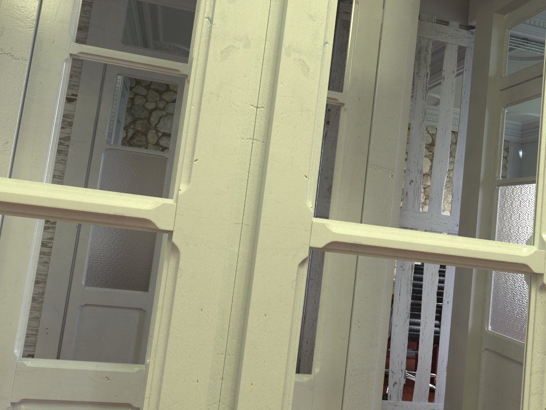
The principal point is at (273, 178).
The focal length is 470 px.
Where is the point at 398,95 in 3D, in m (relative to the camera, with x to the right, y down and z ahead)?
(0.41, -0.27, 1.55)

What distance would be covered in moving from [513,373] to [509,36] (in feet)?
6.47

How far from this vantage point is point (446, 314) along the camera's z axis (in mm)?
3218

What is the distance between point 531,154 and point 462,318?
1.04 meters

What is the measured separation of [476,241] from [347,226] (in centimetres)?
19

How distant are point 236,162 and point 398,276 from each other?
2.82 m

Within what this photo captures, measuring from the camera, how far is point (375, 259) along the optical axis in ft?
4.91

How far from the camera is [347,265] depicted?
1.49 m

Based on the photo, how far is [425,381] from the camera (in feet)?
10.3

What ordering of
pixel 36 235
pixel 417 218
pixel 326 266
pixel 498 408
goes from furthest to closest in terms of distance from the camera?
pixel 417 218 > pixel 498 408 > pixel 326 266 > pixel 36 235

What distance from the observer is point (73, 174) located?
276 centimetres

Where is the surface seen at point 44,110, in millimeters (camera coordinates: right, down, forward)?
(-644, -192, 1330)

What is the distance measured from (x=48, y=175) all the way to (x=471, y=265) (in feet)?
3.75

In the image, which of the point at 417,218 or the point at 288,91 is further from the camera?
the point at 417,218

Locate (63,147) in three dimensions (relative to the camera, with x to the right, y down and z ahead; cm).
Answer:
(-122, -18, 276)

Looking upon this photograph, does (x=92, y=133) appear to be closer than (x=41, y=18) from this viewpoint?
No

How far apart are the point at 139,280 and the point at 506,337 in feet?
6.91

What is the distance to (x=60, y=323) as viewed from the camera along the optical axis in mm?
2687

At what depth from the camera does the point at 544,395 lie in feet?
2.09

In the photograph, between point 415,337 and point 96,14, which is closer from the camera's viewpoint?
point 96,14

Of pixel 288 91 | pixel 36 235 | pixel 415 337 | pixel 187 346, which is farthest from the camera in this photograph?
pixel 415 337

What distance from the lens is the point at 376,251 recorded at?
0.61 meters

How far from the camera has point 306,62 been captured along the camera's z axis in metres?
0.60
